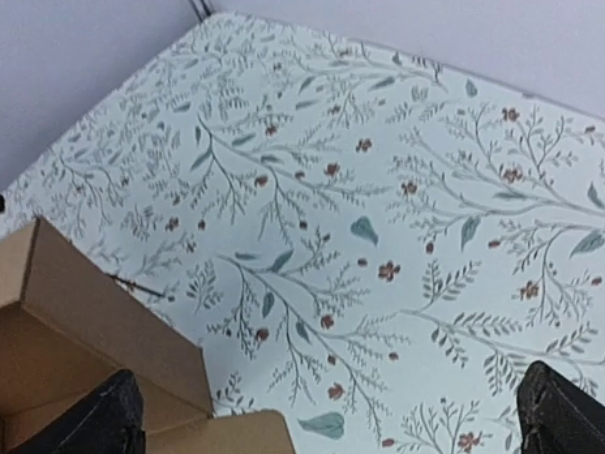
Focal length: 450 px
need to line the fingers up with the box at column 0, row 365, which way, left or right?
left
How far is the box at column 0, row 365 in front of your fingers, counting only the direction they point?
4.1 inches
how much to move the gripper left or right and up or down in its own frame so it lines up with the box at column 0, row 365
left: 9.7 inches and down: 6.1 inches
